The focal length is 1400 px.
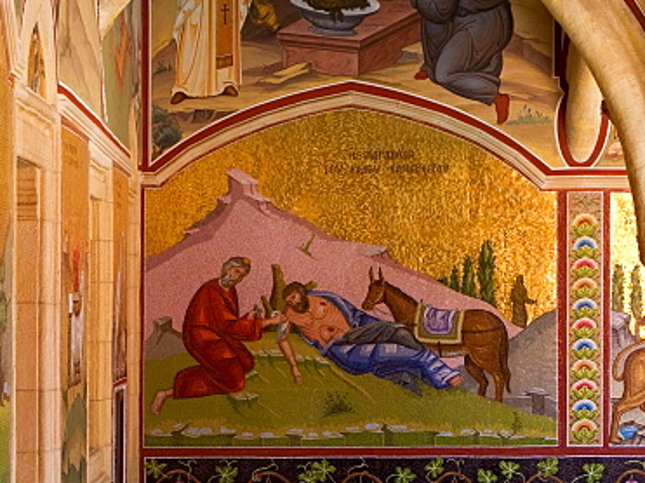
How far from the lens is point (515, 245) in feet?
40.1

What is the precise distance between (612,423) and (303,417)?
273 centimetres

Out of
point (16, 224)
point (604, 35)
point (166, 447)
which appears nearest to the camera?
point (16, 224)

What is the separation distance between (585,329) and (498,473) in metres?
1.49

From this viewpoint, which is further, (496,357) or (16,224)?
(496,357)

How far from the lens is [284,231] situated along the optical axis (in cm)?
1210

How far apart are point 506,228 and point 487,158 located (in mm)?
631

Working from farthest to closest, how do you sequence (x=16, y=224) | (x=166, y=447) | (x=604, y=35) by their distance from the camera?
(x=166, y=447), (x=604, y=35), (x=16, y=224)

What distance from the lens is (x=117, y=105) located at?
1029cm

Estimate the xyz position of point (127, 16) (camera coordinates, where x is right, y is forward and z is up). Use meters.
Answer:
(-1.49, 10.85, 1.72)

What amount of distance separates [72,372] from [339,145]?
467 centimetres

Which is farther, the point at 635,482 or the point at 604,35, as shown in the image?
the point at 635,482

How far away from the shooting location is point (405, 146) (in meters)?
12.2

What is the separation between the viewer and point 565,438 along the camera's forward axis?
479 inches

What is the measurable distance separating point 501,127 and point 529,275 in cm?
131

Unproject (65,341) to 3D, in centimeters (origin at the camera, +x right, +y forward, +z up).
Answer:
(-143, 776, -56)

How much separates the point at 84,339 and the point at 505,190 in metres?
4.84

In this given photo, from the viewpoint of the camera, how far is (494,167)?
12.2 meters

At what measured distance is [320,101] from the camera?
477 inches

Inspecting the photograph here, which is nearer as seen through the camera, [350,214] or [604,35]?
[604,35]

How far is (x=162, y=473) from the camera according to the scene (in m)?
12.0

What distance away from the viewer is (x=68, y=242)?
7.95 m

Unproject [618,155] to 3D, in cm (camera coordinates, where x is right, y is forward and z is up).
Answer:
(259, 1222, 75)
